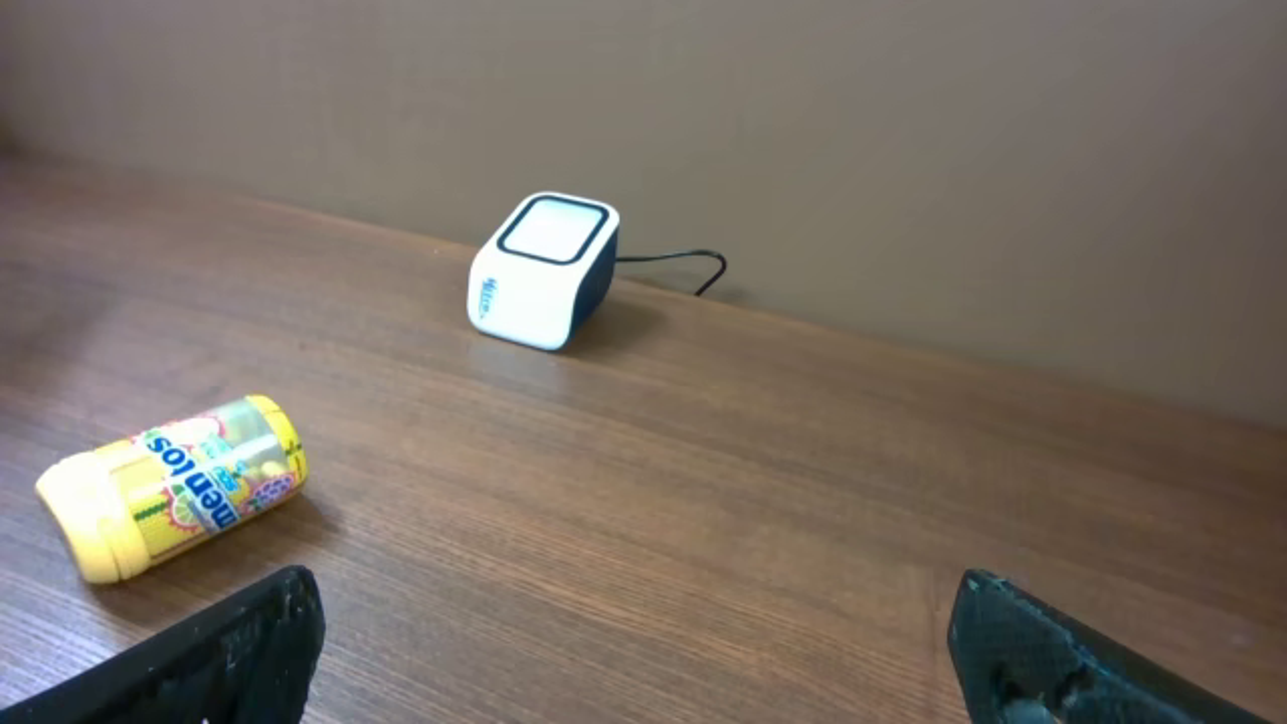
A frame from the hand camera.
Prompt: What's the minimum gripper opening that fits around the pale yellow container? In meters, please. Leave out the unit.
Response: 0.055

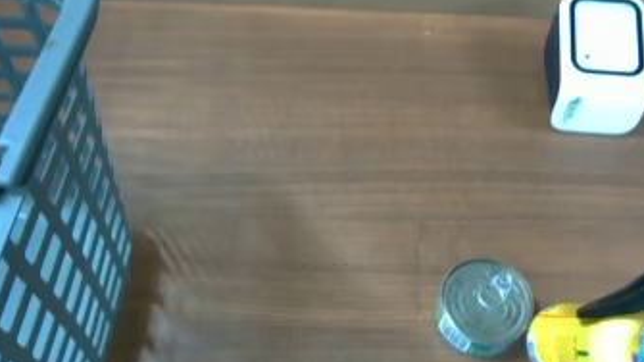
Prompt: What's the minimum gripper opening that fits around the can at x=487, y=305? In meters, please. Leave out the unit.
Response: 0.075

